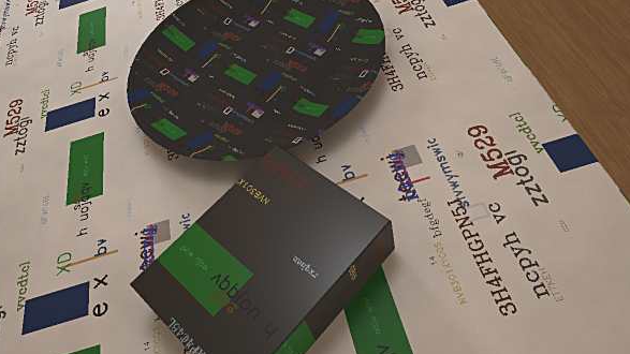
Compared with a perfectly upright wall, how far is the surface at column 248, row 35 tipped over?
90 deg
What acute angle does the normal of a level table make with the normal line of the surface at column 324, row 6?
21 deg
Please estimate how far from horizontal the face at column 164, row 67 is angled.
21 deg
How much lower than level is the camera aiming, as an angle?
55 deg
